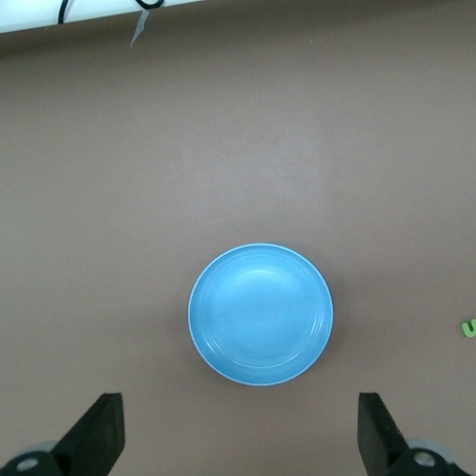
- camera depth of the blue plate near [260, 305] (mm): 564
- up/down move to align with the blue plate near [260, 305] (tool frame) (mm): down 50
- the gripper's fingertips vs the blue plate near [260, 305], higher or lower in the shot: lower
